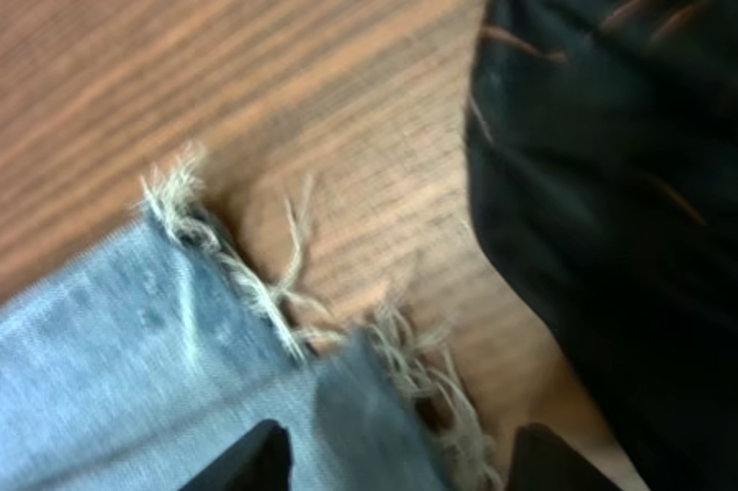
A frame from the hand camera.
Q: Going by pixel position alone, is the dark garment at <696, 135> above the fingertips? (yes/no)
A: Yes
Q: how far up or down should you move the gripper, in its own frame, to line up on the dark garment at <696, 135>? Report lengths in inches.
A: 2.1 inches up
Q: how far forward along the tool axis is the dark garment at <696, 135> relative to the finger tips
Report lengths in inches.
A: 0.6 inches
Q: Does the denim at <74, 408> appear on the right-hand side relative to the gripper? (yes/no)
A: No
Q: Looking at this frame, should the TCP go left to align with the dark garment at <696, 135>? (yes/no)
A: No
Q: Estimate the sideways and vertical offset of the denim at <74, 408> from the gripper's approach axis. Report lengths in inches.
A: 3.3 inches left, 0.8 inches down
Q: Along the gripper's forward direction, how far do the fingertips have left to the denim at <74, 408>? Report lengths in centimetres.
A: 3.4 centimetres
